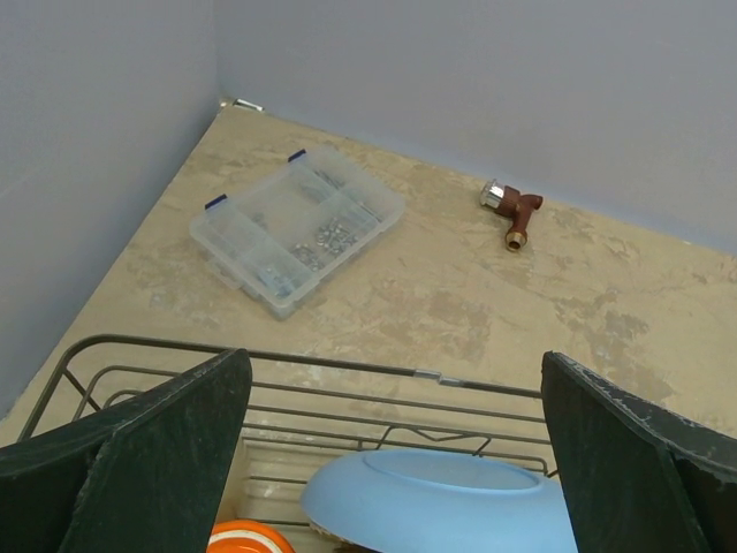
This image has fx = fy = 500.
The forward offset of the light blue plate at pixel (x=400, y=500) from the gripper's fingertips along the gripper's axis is 1 centimetre.
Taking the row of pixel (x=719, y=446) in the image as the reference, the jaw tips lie above it.
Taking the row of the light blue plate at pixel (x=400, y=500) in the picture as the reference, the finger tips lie above it.
